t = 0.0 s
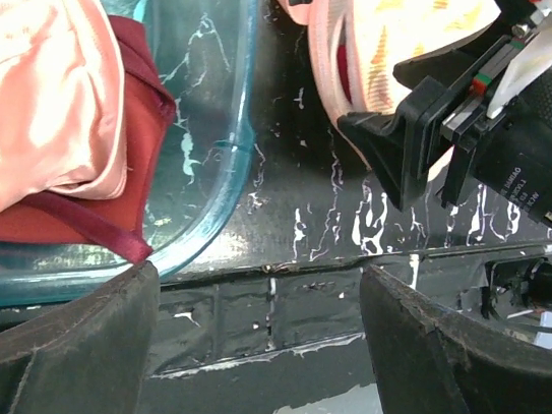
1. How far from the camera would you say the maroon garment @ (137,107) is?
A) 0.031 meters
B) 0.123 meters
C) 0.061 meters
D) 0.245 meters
D
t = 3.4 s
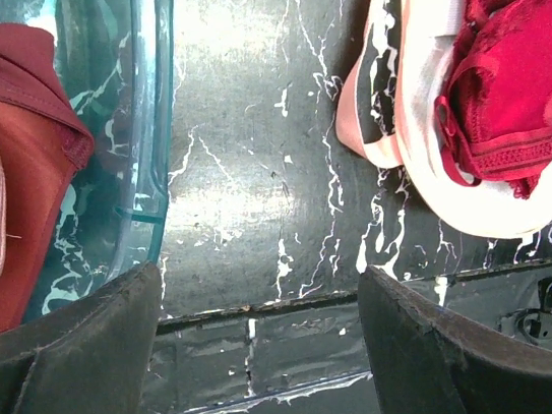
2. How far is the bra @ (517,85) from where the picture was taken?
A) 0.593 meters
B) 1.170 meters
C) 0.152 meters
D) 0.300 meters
D
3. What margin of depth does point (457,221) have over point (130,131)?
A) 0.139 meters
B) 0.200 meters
A
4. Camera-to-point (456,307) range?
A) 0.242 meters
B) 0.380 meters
B
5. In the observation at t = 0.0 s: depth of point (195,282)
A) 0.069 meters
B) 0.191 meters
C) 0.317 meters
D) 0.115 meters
C
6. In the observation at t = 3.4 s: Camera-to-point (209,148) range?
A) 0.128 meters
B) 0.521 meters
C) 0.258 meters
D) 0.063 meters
C
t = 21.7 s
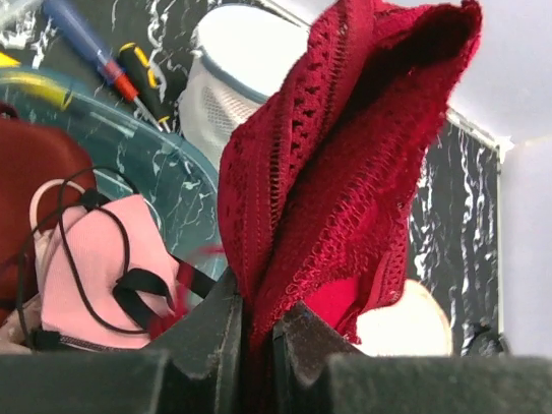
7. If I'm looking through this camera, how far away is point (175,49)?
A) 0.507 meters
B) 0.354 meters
A
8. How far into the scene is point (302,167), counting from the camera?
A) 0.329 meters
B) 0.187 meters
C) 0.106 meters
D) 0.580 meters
C
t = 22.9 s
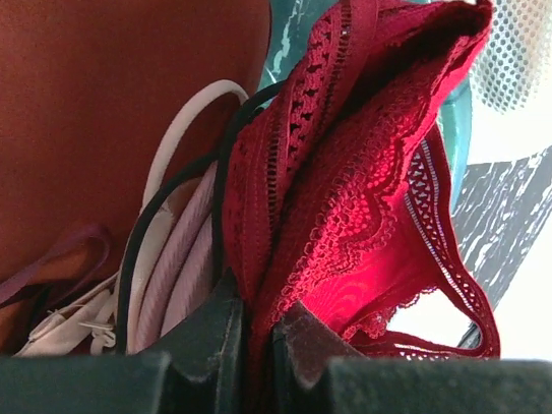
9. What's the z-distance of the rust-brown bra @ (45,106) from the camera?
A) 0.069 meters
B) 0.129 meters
B
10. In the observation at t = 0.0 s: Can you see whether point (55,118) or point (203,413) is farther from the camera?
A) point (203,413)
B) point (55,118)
A
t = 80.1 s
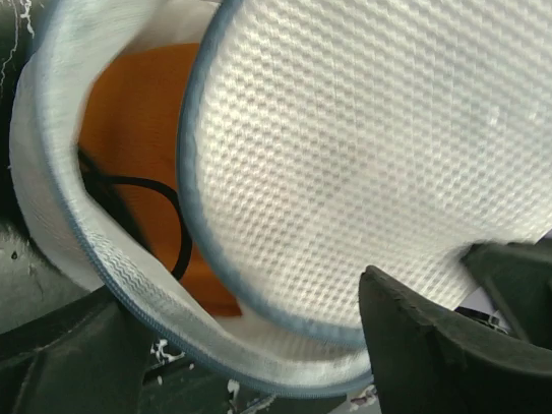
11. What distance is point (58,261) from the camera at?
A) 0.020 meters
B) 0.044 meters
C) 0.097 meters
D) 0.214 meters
D
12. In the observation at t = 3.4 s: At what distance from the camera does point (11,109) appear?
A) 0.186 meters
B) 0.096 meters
A
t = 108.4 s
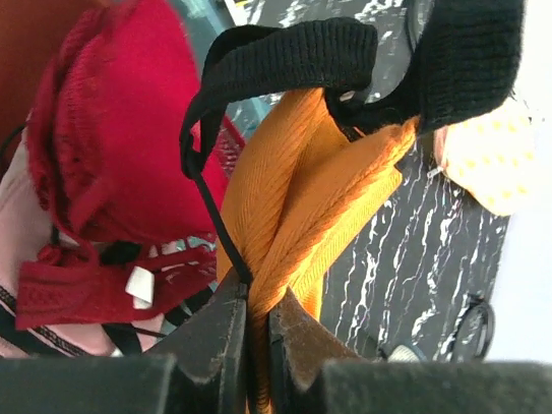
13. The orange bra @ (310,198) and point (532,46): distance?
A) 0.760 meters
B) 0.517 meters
A
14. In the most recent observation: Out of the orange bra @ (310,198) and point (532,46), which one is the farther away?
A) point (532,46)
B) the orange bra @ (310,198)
A
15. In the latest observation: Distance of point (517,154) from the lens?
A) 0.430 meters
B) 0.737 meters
B
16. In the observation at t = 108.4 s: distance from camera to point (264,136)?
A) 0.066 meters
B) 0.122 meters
B
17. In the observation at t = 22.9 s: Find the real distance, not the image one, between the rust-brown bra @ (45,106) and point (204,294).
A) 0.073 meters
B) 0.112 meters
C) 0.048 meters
A
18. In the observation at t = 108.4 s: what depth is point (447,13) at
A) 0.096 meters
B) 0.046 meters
A
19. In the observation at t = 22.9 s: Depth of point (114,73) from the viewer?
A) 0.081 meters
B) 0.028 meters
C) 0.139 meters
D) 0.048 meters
C
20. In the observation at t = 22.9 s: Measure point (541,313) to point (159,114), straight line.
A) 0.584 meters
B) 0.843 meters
B
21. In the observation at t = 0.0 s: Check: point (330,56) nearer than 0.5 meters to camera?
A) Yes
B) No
A
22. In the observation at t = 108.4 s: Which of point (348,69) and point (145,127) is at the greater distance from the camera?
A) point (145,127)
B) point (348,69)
A
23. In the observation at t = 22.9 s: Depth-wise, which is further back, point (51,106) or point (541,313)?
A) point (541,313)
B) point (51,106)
A
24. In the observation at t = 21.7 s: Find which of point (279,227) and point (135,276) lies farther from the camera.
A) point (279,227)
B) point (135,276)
B
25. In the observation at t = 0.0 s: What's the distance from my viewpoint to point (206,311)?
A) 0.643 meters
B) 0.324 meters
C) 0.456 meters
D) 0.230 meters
B
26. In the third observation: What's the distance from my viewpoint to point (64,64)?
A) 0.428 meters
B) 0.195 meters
A
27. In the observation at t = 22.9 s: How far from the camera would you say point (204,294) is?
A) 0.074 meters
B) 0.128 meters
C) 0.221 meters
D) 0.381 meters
B
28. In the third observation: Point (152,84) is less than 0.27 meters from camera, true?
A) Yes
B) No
B
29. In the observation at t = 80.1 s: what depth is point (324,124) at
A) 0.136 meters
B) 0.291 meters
A
